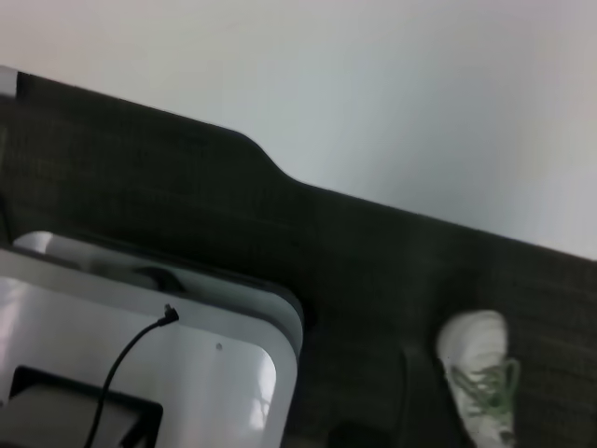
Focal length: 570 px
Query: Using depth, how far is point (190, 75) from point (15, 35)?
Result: 13.8 centimetres
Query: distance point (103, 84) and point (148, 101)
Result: 3.7 centimetres
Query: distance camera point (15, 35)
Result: 43.6 centimetres
